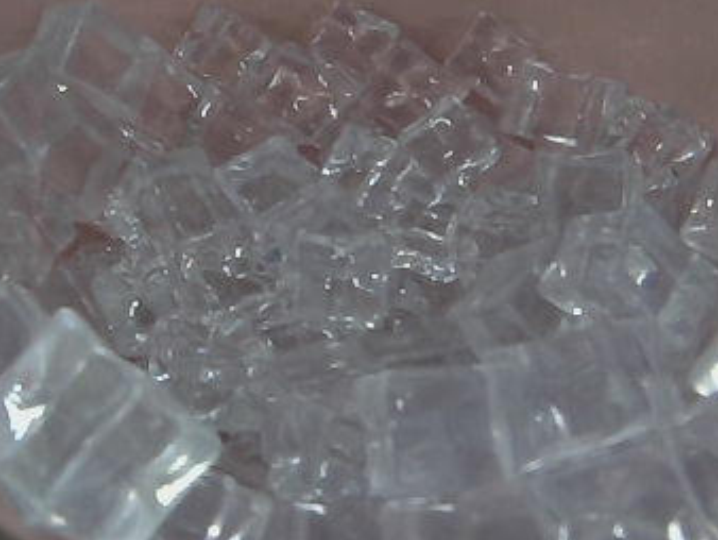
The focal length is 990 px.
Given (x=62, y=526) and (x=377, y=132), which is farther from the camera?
(x=377, y=132)

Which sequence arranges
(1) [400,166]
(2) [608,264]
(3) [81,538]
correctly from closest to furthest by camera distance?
(3) [81,538] → (2) [608,264] → (1) [400,166]

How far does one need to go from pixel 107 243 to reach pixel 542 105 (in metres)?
0.111

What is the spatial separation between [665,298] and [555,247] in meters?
0.025

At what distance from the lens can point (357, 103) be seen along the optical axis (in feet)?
0.820

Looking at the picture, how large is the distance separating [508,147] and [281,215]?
0.226 feet

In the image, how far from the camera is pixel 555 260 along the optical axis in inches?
7.87

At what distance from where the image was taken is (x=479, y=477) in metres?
0.156

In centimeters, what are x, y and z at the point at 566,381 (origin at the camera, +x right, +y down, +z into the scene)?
(3.3, 1.8, 16.2)

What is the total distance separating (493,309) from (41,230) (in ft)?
0.296

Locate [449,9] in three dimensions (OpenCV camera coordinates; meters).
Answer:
(0.023, -0.067, 0.254)

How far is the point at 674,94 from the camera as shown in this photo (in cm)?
23.5

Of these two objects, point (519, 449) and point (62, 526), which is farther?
point (519, 449)

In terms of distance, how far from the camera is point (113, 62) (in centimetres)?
21.7

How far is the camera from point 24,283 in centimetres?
18.3

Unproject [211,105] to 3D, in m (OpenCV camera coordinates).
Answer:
(-0.035, -0.039, 0.232)

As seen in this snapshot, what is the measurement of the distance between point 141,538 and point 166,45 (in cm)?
14.7

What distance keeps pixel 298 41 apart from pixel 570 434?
0.452ft

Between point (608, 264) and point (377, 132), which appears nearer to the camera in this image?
point (608, 264)

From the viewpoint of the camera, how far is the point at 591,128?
9.37 inches

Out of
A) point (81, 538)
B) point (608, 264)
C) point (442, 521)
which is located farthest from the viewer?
point (608, 264)

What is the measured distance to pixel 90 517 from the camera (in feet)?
0.422

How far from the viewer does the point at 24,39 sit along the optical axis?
21.5 cm
